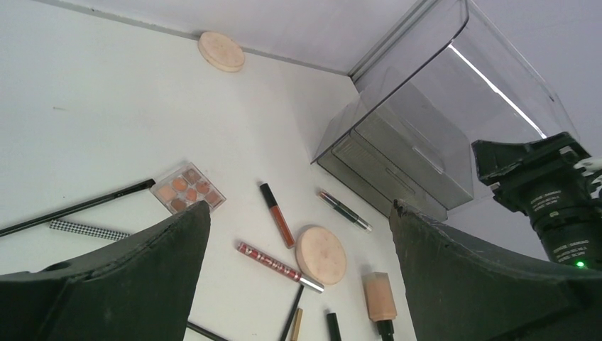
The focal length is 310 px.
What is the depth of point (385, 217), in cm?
61.3
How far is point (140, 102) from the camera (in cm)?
41.8
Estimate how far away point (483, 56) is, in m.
0.40
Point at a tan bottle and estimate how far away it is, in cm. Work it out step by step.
Pixel: (377, 284)
Edge pixels: (368, 310), (394, 304)
Span in the image = sqrt((394 - 368)^2 + (310 - 304)^2) = 27 px
Actual span: about 4.1 cm
Depth = focal length * actual span / span in the image = 310 * 4.1 / 27 = 47.1 cm
